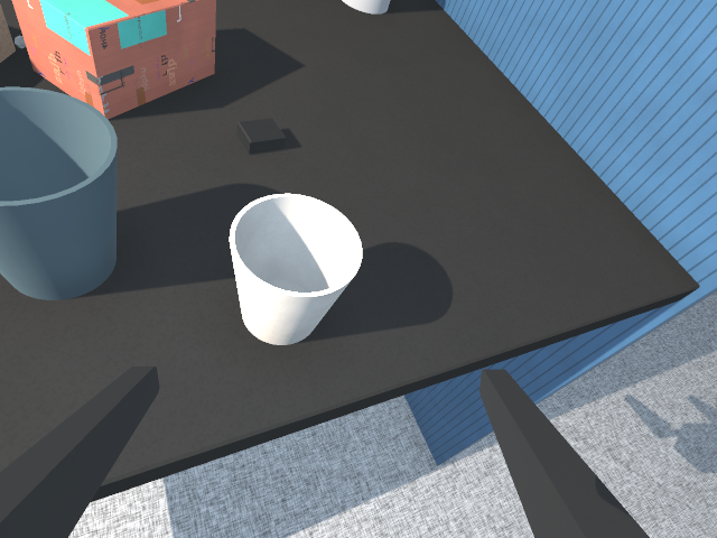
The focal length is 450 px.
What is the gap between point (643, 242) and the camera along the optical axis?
503 millimetres

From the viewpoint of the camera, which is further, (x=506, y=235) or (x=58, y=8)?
(x=506, y=235)

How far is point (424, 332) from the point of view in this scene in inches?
13.66

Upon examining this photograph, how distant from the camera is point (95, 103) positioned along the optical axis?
15.05 inches

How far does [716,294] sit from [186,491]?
1957 mm

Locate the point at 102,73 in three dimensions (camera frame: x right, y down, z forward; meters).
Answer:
(-0.207, -0.158, 0.361)

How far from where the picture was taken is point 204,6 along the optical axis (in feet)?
1.344

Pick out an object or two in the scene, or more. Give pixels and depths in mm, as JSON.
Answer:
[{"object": "cup", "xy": [291, 261], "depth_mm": 323}, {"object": "box", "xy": [119, 47], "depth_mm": 360}]

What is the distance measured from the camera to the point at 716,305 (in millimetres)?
1686

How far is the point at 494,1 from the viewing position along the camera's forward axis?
0.665 m

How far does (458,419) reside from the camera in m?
0.923

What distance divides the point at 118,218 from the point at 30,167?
6.6 cm

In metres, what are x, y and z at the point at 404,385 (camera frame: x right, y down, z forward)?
(0.033, 0.083, 0.317)

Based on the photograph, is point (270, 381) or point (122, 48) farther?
point (122, 48)

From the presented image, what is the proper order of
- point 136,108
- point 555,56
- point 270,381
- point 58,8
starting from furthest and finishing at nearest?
point 555,56 > point 136,108 > point 58,8 > point 270,381

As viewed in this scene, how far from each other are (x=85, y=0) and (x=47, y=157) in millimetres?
162

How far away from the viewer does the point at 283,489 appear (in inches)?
36.02

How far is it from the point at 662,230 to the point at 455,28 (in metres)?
0.453
